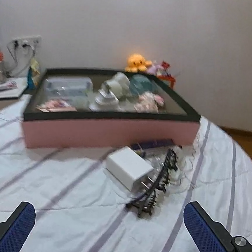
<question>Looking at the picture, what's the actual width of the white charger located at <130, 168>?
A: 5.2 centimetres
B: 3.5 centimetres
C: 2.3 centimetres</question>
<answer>A: 5.2 centimetres</answer>
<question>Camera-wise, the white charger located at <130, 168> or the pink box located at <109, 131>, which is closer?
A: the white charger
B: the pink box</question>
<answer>A: the white charger</answer>
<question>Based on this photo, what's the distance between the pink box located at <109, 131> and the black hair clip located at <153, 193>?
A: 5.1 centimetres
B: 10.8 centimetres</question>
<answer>B: 10.8 centimetres</answer>
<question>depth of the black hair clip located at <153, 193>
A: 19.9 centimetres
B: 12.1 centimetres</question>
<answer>A: 19.9 centimetres</answer>
